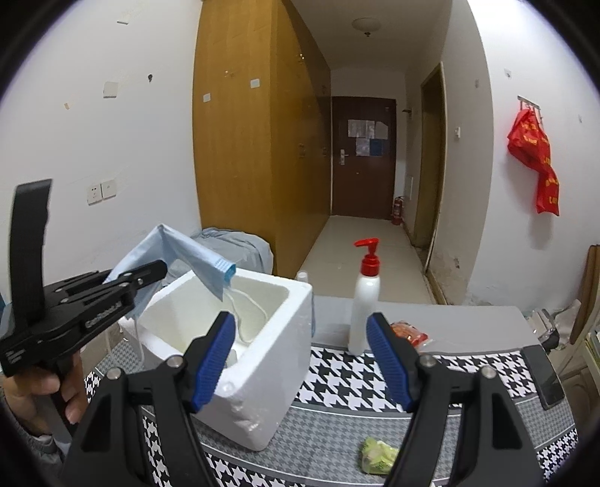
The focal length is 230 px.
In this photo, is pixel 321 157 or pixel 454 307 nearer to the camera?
pixel 454 307

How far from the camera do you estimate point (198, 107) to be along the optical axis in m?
1.220

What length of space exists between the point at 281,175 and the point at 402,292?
1.357 meters

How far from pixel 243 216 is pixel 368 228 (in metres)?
2.242

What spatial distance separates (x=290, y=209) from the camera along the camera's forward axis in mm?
1748

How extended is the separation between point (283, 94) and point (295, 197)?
847 mm

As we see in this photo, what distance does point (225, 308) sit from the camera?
344 mm

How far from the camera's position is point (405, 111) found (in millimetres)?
2613

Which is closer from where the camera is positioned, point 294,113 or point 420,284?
point 294,113

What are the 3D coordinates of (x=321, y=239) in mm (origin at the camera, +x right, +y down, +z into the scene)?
(273, -202, 2915)

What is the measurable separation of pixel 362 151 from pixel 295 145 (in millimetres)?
2116

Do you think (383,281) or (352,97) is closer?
(383,281)

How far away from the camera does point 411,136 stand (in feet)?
8.804

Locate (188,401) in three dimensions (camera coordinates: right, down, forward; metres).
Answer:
(-0.039, 0.051, 0.061)

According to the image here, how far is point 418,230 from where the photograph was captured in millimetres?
2570

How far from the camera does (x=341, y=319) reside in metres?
0.453

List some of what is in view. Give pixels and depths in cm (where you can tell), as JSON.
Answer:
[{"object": "mask", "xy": [202, 262], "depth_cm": 18.6}, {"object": "houndstooth cloth", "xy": [348, 378], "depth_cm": 32.0}, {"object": "red packet", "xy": [410, 332], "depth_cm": 37.0}, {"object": "phone", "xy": [545, 378]}, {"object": "box", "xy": [285, 337], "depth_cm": 21.6}]

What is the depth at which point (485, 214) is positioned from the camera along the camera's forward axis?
97.1cm
